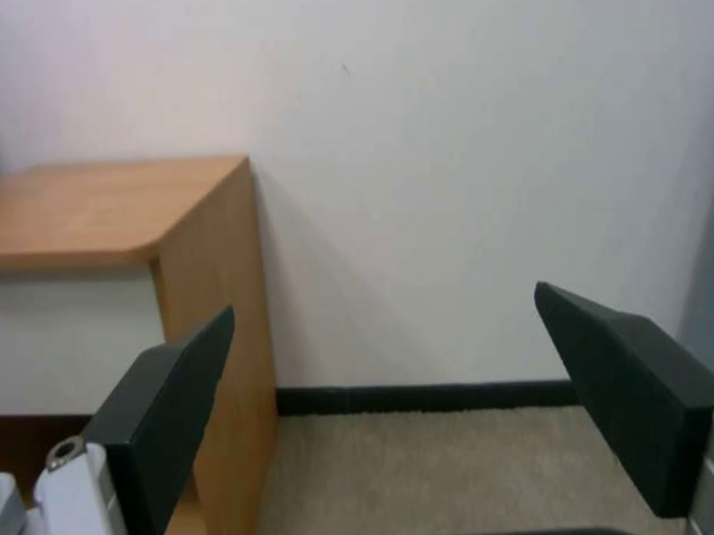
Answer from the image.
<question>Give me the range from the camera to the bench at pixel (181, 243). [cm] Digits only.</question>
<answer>41.8</answer>
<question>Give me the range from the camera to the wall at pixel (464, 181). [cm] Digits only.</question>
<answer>67.2</answer>
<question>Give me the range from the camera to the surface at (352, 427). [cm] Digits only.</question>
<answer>80.4</answer>
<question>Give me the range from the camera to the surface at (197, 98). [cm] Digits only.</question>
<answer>64.0</answer>
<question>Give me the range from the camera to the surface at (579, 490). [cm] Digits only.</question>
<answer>67.2</answer>
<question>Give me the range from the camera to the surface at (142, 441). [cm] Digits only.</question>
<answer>7.7</answer>
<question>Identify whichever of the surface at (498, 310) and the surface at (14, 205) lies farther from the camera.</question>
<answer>surface at (498, 310)</answer>
